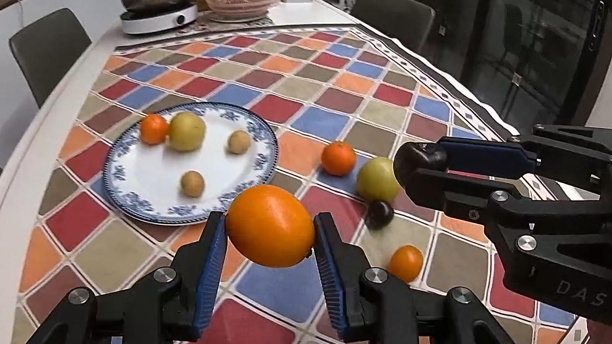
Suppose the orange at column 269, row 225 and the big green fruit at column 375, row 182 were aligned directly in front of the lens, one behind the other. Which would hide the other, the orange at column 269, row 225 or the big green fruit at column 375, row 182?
The orange
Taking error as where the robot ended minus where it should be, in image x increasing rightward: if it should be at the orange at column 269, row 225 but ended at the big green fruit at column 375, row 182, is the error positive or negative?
Positive
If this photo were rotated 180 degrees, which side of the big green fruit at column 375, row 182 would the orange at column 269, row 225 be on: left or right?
Right
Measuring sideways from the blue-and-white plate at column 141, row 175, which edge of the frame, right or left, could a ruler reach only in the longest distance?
Right
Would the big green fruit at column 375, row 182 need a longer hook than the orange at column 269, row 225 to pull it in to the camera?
Yes
